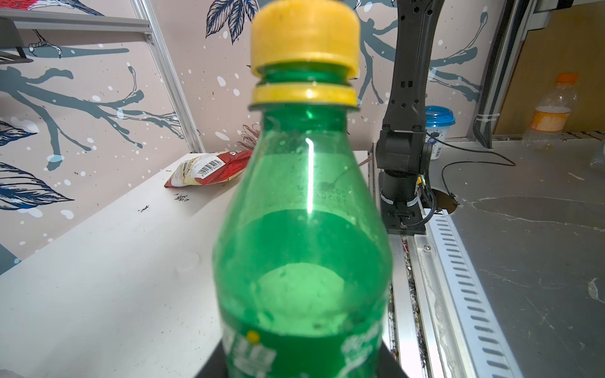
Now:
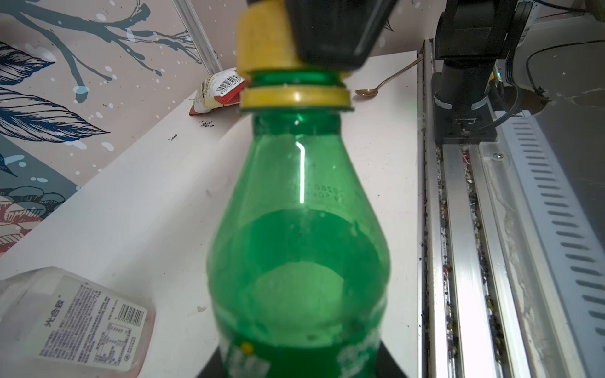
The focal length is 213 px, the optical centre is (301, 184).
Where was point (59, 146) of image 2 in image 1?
[11, 213]
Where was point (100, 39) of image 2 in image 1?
[89, 115]
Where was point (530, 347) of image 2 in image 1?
out of view
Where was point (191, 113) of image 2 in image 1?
[166, 185]
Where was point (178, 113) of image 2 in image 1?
[152, 183]
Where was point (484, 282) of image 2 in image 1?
[424, 365]
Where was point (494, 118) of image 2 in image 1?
[424, 215]
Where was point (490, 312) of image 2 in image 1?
out of view
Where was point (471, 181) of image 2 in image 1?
[410, 268]
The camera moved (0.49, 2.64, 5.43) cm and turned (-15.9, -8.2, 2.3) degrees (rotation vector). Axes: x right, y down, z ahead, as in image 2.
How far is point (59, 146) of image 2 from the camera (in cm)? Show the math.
In image 1: (11, 213)
Lens distortion: small
Without the rotation = (11, 213) rotated by (15.9, 8.2, -2.3) degrees = (85, 163)
Shift in x = 85 - 59 = 26 px
Pixels from centre = 85 - 301 = -216 px
Depth = (focal length · move right - pixels from centre · move ahead) / shift = (213 · 0.49 - (-216) · 5.43) / 26 = (104.37 - (-1172.88)) / 26 = 1277.25 / 26 = 49.1 cm
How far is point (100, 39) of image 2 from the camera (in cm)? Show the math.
In image 1: (89, 115)
Lens distortion: small, but non-square pixels can throw off triangulation
Depth ≈ 54.6 cm
